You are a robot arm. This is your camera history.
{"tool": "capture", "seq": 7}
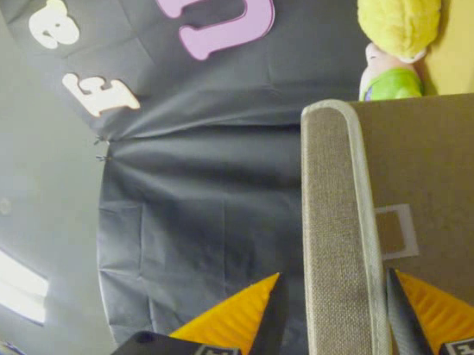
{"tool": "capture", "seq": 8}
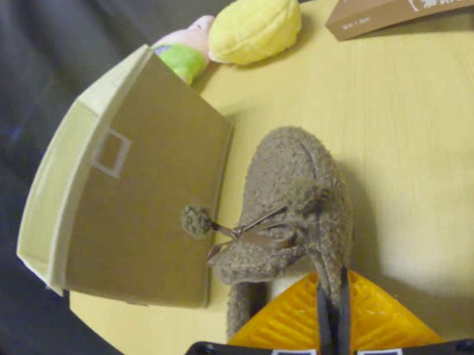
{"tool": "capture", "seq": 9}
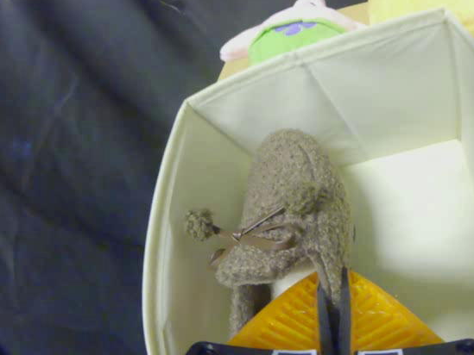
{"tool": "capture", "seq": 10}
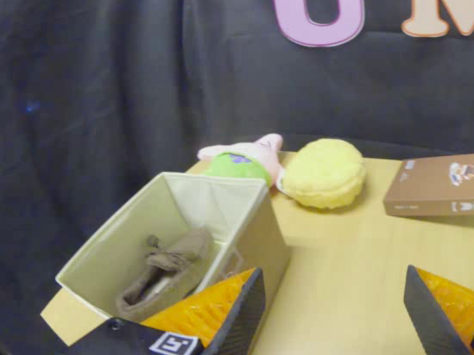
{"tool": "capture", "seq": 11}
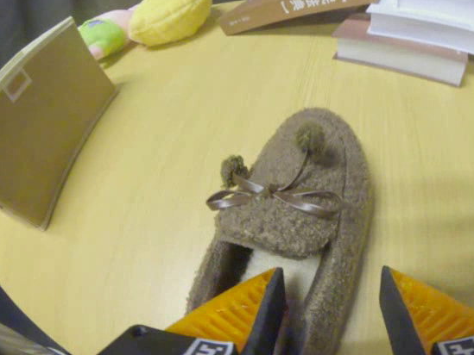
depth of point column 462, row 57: 202 mm.
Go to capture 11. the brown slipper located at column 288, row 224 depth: 154 mm.
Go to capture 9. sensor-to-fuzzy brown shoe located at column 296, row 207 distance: 139 mm.
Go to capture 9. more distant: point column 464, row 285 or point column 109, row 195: Point column 109, row 195.
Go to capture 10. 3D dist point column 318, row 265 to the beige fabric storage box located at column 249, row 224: 171 mm.
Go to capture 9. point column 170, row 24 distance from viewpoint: 637 mm.
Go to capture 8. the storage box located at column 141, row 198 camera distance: 242 mm.
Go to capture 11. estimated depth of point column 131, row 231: 273 mm.
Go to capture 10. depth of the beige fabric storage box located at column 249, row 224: 302 mm.
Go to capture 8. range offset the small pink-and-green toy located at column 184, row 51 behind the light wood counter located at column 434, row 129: 241 mm.
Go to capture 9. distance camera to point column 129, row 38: 596 mm.
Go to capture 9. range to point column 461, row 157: 190 mm.
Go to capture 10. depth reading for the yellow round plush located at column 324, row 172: 464 mm.
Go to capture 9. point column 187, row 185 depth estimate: 183 mm.
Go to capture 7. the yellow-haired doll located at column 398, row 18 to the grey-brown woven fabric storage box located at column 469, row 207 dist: 278 mm.
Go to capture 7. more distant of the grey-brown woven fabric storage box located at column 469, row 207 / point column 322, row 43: Point column 322, row 43.
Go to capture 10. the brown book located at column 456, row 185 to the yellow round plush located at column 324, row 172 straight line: 229 mm.
